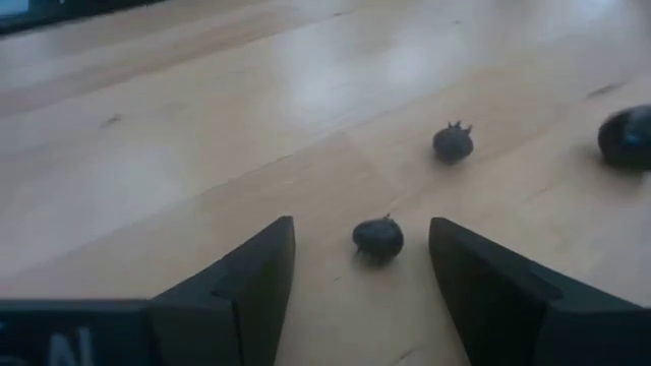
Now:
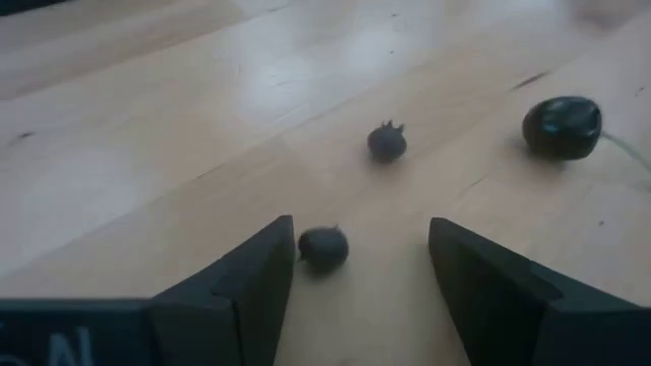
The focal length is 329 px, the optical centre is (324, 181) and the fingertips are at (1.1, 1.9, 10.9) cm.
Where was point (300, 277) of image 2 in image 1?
[356, 267]
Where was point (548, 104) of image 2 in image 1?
[629, 112]
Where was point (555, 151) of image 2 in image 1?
[634, 162]
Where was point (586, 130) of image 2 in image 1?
out of view
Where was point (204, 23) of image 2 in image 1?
[271, 25]
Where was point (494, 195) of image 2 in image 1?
[562, 203]
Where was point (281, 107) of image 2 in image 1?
[343, 105]
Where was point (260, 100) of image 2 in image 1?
[321, 99]
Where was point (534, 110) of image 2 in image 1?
[612, 118]
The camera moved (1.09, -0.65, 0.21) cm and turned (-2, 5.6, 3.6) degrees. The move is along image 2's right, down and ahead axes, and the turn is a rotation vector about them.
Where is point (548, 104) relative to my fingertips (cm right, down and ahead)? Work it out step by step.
In image 1: (629, 112)
Lens distortion: small
Without the rotation = (629, 112) rotated by (2, -5.6, -3.6) degrees = (571, 89)
Disparity in x = 571 − 548 = 23 px
Pixels from centre = 571 − 324 = 247 px
Depth = (focal length × move right − pixels from centre × move ahead) ÷ disparity = (329 × 1.09 − 247 × 0.21) ÷ 23 = (358.61 − 51.87) ÷ 23 = 306.74 ÷ 23 = 13.3 cm
Right of the camera ≈ 9.2 cm
Down from the camera ≈ -3.2 cm
Offset = (right, down, depth) − fingertips = (9.2, -3.2, 13.3) − (1.1, 1.9, 10.9) = (8.1, -5.1, 2.4) cm
Is that point where the fingertips would close? no
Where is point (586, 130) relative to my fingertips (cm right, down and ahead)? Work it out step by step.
In image 1: out of view, so can't triangulate
Depth ≈ 11.8 cm
Right of the camera ≈ 9.6 cm
Down from the camera ≈ -1.9 cm
Offset = (right, down, depth) − fingertips = (9.6, -1.9, 11.8) − (1.1, 1.9, 10.9) = (8.5, -3.8, 0.9) cm
Is that point where the fingertips would close? no
